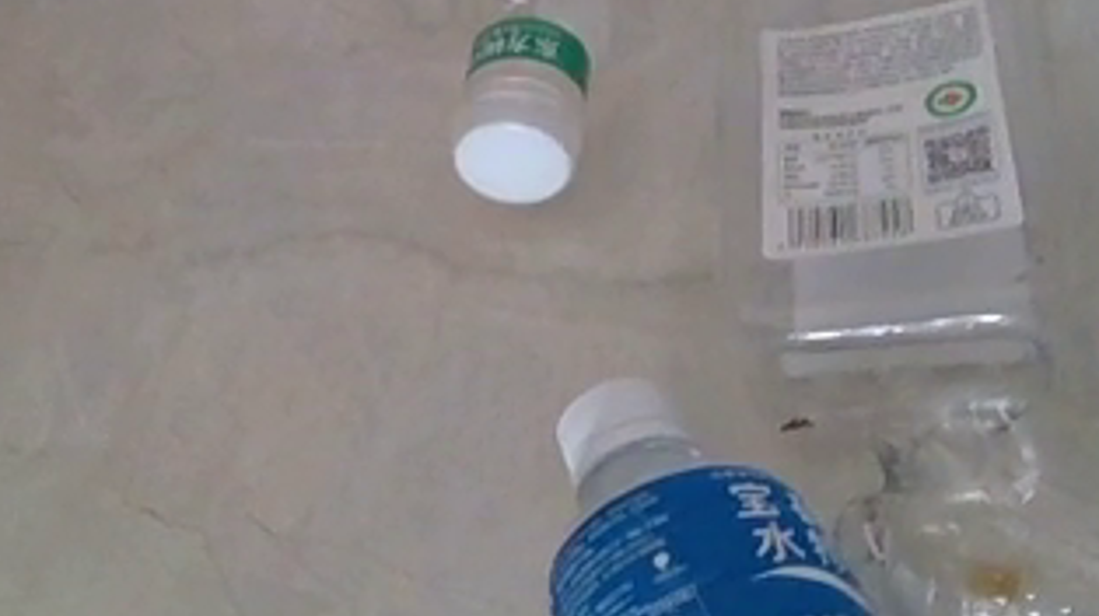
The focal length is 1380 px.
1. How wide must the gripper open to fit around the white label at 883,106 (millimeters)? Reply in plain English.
A gripper closing on the white label at 883,106 needs an opening of about 58 millimetres.
